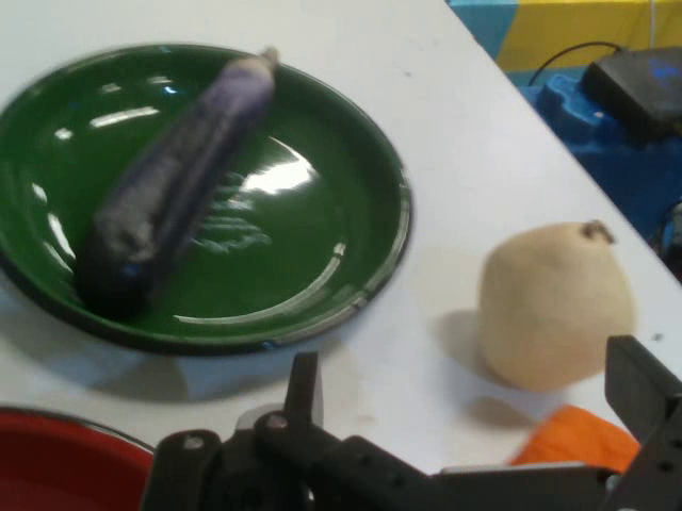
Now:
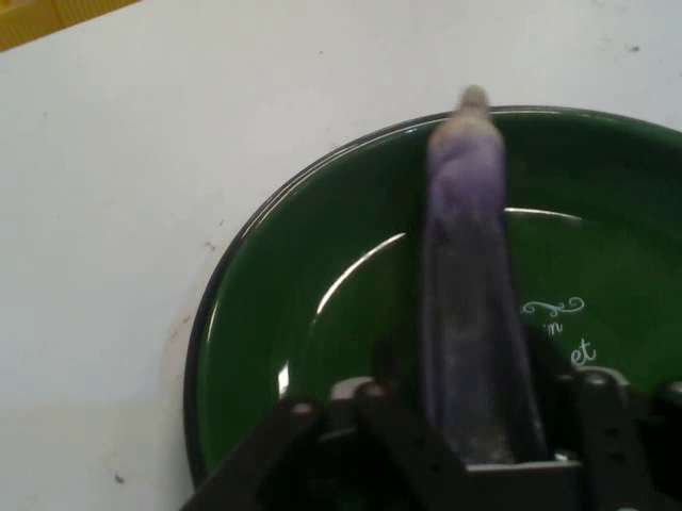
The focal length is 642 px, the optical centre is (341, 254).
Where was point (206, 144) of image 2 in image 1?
[95, 22]
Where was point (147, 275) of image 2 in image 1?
[13, 79]
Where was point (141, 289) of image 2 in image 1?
[5, 84]
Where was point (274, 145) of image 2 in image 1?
[140, 39]
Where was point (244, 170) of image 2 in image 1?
[110, 46]
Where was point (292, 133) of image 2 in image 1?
[156, 37]
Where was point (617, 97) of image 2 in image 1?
[376, 96]
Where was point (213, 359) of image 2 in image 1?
[18, 119]
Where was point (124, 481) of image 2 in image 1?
out of view
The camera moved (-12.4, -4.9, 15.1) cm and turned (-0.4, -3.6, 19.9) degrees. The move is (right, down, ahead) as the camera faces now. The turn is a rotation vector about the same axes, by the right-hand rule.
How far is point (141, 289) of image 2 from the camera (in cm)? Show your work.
In image 1: (5, 84)
Lens distortion: small
Without the rotation = (5, 84) rotated by (0.4, 3.6, -19.9) degrees = (17, 199)
Shift in x = 17 − 141 = -124 px
Pixels from centre = 17 − 341 = -324 px
Depth = (focal length × move right − pixels from centre × move ahead) / shift = (642 × (-12.4) − (-324) × 15.1) / (-124) = (-7960.8 − (-4892.4)) / (-124) = -3068.4 / (-124) = 24.7 cm
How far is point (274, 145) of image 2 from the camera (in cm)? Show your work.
In image 1: (140, 39)
Lens distortion: small
Without the rotation = (140, 39) rotated by (0.4, 3.6, -19.9) degrees = (122, 112)
Shift in x = 122 − 274 = -152 px
Pixels from centre = 122 − 341 = -219 px
Depth = (focal length × move right − pixels from centre × move ahead) / shift = (642 × (-12.4) − (-219) × 15.1) / (-152) = (-7960.8 − (-3306.9)) / (-152) = -4653.9 / (-152) = 30.6 cm
